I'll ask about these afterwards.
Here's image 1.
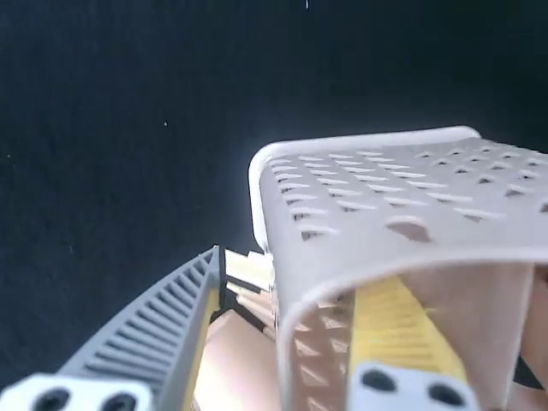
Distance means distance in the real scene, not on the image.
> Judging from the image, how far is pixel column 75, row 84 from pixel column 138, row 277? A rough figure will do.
127 millimeters
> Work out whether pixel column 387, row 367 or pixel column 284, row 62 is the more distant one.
pixel column 284, row 62
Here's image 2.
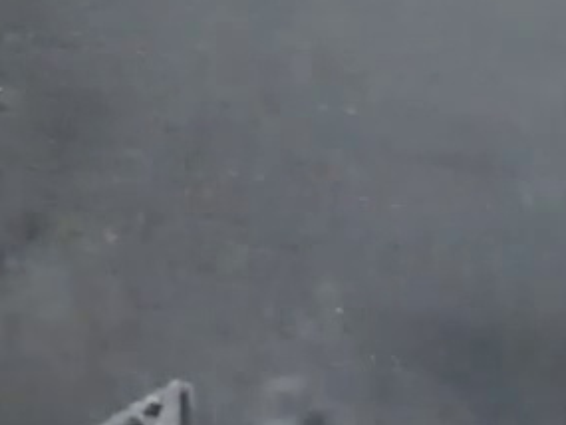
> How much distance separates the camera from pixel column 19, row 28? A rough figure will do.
246 millimeters
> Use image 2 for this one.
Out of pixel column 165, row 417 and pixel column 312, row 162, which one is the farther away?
pixel column 312, row 162
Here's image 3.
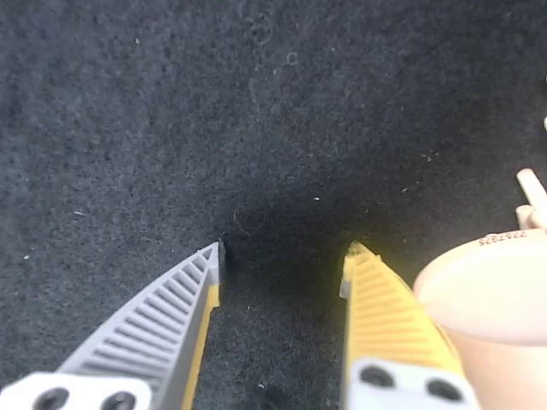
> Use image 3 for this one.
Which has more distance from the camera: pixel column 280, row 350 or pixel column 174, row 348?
pixel column 280, row 350
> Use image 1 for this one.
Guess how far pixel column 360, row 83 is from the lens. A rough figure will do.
241 millimeters
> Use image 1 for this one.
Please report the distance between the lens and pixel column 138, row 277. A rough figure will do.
257 millimeters
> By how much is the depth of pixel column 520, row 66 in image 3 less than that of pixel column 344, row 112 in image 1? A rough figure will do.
132 millimeters
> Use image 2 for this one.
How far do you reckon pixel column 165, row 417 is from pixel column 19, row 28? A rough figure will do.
157 millimeters
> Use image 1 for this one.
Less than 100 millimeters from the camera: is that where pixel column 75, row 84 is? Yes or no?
no
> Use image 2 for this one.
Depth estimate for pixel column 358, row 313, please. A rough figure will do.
213 millimeters
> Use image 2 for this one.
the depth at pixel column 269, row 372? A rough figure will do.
209 millimeters
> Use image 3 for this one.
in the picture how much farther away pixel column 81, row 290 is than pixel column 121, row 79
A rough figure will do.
23 millimeters
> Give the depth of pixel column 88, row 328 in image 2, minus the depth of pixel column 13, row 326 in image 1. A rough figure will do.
-45 millimeters
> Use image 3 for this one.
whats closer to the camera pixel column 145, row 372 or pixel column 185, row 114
pixel column 145, row 372
